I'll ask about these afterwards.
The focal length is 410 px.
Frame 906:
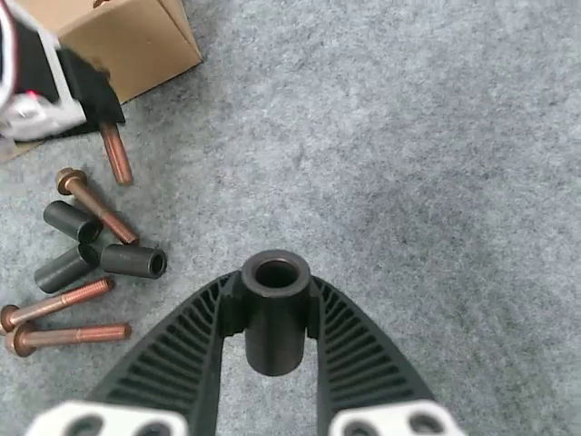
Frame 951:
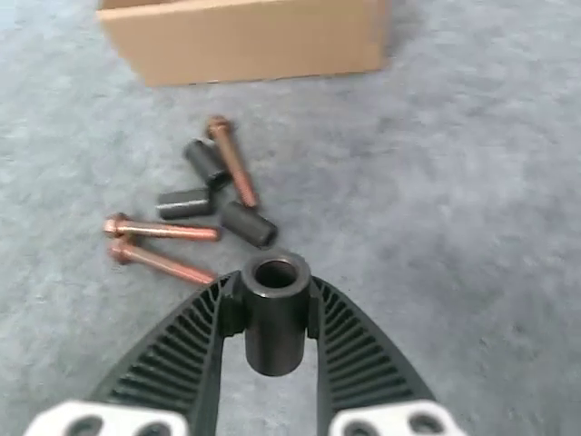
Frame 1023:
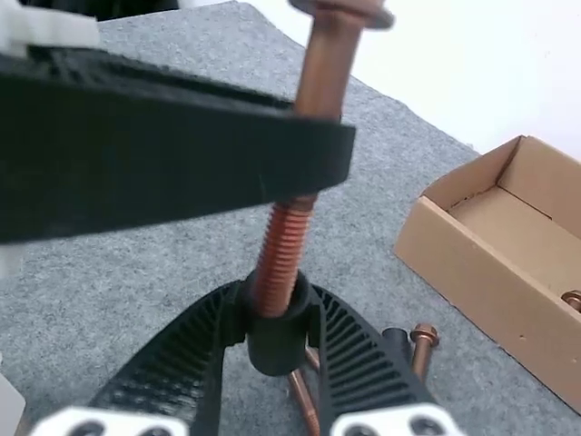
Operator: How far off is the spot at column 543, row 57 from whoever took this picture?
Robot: around 414 mm
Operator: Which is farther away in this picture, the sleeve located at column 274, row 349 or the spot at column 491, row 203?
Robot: the spot at column 491, row 203
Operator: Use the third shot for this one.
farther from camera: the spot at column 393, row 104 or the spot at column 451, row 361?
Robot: the spot at column 393, row 104
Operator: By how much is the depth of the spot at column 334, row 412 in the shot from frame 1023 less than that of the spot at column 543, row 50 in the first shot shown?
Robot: 158 mm
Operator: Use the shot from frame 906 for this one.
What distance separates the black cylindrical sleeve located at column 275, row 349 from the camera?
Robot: around 126 mm
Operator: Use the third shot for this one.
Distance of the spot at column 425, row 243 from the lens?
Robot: around 329 mm
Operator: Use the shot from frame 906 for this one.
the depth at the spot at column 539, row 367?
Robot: around 194 mm
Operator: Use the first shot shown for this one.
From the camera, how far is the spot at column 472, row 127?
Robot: around 235 mm
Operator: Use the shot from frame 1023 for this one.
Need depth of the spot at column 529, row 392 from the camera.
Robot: around 292 mm
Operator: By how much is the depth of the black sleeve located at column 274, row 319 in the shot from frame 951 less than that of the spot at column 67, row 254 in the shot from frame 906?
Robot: 133 mm
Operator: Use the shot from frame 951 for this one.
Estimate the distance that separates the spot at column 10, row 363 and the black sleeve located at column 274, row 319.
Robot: around 229 mm
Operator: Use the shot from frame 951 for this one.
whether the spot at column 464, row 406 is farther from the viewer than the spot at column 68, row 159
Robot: no
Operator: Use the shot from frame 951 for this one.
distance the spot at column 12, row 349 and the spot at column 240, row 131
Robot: around 204 mm
